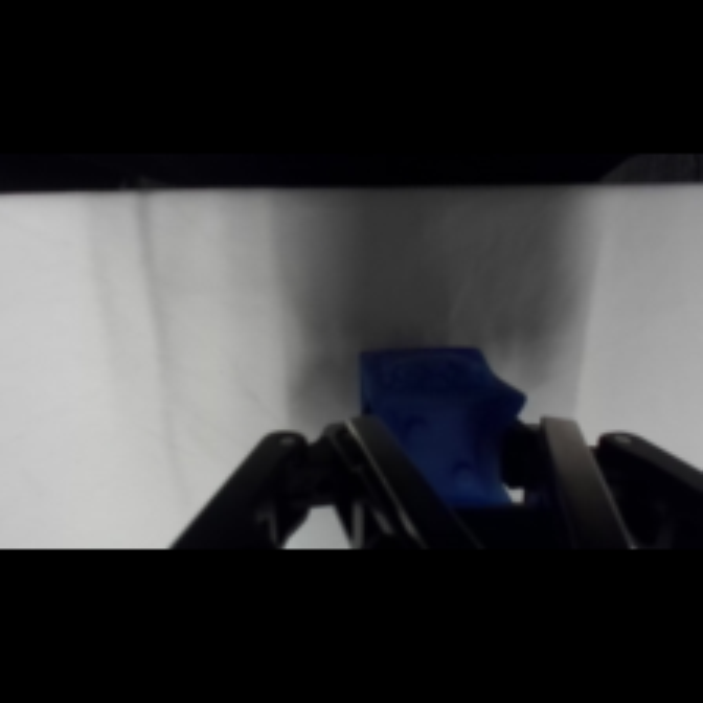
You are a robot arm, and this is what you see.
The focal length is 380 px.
Quick sanity check: the blue cube located at (x=437, y=415) more than 0.1 m out from the camera? Answer in JSON.
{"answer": true}
For this image, determine the depth of the spot at pixel (x=108, y=431). Measure in metres. Answer in JSON.
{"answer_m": 0.201}
How far does the spot at pixel (x=214, y=384) lie from the point of view of this shot? Measure in metres. Answer in JSON.
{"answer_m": 0.193}
Say the depth of the spot at pixel (x=629, y=353). Measure in metres. Answer in JSON.
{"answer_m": 0.184}
Give me the range from the camera to the spot at pixel (x=83, y=268). Measure in metres. Answer in JSON.
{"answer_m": 0.181}
Find the distance between the spot at pixel (x=566, y=315) and the camera. Measure in metres. Answer in JSON.
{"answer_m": 0.181}
